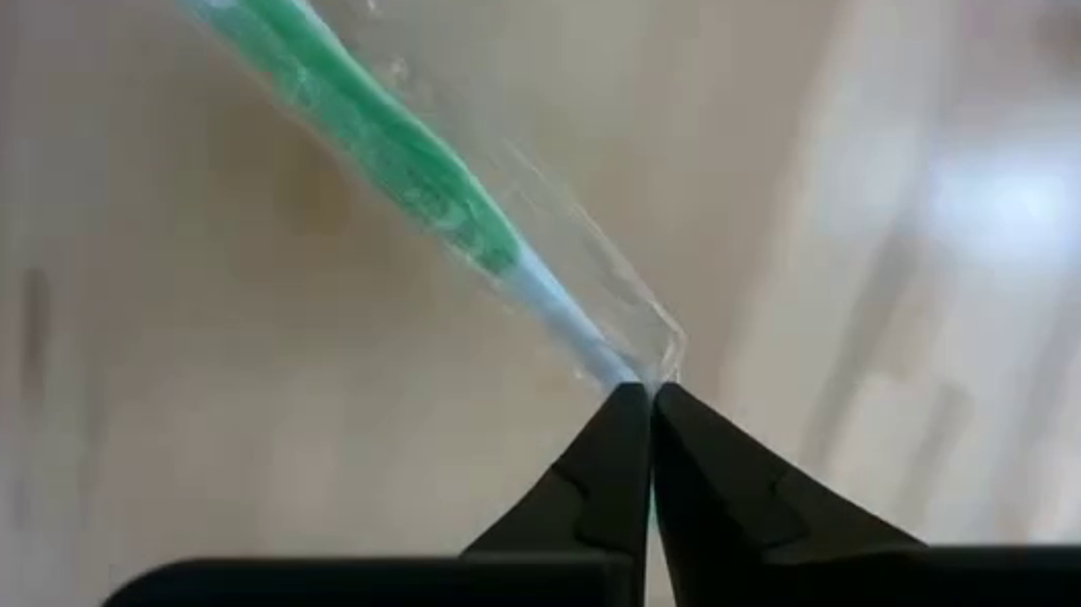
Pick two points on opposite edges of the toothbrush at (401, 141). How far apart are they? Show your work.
Physical size ≈ 1.3 cm
Edges: (366, 178), (421, 122)
Size in the image = √((421 - 366)² + (178 - 122)²) = 78 px
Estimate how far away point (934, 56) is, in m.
0.149
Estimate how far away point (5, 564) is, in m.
0.110
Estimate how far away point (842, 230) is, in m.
0.155
